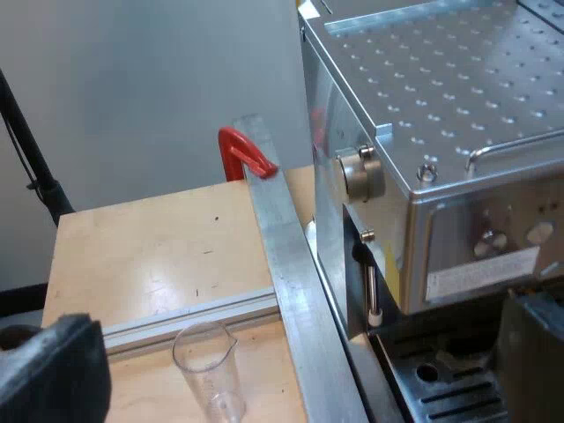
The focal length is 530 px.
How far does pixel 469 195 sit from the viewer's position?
0.27m

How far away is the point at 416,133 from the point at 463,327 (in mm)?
282

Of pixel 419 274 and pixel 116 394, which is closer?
pixel 419 274

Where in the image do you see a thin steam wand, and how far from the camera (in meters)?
(372,286), 0.472 meters

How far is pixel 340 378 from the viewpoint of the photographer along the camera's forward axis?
501 millimetres

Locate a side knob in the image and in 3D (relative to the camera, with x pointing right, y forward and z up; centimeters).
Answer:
(361,174), at (4.6, 34.0, 3.2)

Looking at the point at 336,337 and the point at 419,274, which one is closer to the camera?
the point at 419,274

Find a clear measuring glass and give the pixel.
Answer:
[211,369]

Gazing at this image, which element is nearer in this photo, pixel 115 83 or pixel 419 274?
pixel 419 274

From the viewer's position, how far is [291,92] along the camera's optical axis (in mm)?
1322

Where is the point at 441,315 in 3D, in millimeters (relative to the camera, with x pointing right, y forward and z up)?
(151, 532, -89)

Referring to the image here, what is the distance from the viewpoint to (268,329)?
61.6 cm

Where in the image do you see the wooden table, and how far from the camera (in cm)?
(150, 256), 72.5 cm

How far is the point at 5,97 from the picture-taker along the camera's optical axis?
83.2 cm

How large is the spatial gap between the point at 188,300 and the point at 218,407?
0.602 feet

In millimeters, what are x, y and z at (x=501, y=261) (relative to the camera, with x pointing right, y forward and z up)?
(126, 318, -21)

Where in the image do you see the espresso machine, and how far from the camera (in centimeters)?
[441, 132], 30.2 centimeters

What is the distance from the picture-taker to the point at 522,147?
28.2 cm

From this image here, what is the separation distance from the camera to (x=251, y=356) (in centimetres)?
59.2

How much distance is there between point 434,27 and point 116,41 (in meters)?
0.93

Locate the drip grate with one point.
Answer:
(458,388)

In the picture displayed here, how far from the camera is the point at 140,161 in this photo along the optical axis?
4.489ft

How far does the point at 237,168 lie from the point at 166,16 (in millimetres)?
516
